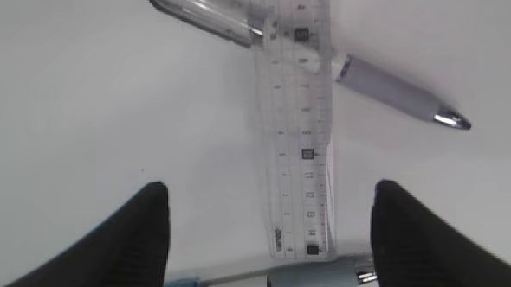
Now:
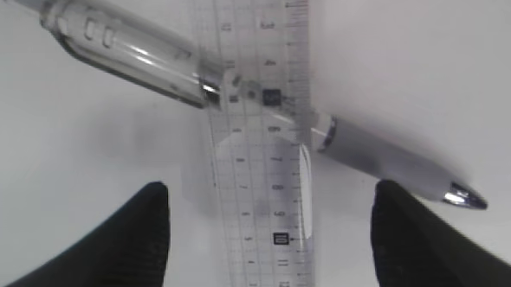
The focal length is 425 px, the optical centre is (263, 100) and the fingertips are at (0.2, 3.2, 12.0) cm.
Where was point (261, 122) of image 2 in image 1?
[294, 55]
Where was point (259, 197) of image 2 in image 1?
[291, 118]
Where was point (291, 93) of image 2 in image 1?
[316, 31]
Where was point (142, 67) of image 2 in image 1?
[206, 14]
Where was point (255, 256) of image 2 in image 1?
[287, 169]
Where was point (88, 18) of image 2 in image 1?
out of view
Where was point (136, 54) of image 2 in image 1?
[202, 4]
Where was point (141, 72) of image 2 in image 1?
[205, 17]
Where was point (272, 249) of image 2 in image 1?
[300, 163]
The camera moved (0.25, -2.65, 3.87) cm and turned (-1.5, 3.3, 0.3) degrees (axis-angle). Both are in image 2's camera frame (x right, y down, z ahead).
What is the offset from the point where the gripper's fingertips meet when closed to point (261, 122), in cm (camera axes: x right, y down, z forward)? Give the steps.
Same point in image 1: (294, 55)
Lens distortion: small
With the camera's turn undone = (294, 55) rotated by (1.5, -3.3, -0.3) degrees = (269, 44)
Disparity in y = 44 - 122 = -78 px
Pixels from centre = 44 - 100 = -56 px
Depth = (focal length * move down - pixels from centre * move ahead) / disparity = (425 * (-2.65) - (-56) * 3.87) / (-78) = (-1126.25 - (-216.72)) / (-78) = -909.53 / (-78) = 11.7 cm
Right of the camera = (x - centre x) * depth / focal length = (261 - 263) * 11.7 / 425 = -0.1 cm
Down from the camera = (y - centre y) * depth / focal length = (122 - 100) * 11.7 / 425 = 0.6 cm
Offset = (right, down, depth) - fingertips = (-0.1, 0.6, 11.7) - (0.2, 3.2, 12.0) = (-0.3, -2.6, -0.3) cm
Would the fingertips close on that exact spot? no
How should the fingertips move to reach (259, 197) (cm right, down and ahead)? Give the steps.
Same point in image 1: (291, 118)
Lens distortion: small
With the camera's turn undone = (291, 118) rotated by (1.5, -3.3, -0.3) degrees = (267, 107)
Disparity in y = 107 - 197 = -90 px
Pixels from centre = 107 - 100 = 7 px
Depth = (focal length * move down - pixels from centre * move ahead) / disparity = (425 * (-2.65) - 7 * 3.87) / (-90) = (-1126.25 - 27.09) / (-90) = -1153.34 / (-90) = 12.8 cm
Right of the camera = (x - centre x) * depth / focal length = (259 - 263) * 12.8 / 425 = -0.1 cm
Down from the camera = (y - centre y) * depth / focal length = (197 - 100) * 12.8 / 425 = 2.9 cm
Offset = (right, down, depth) - fingertips = (-0.1, 2.9, 12.8) - (0.2, 3.2, 12.0) = (-0.3, -0.3, 0.8) cm
Would the fingertips close on that exact spot? maybe
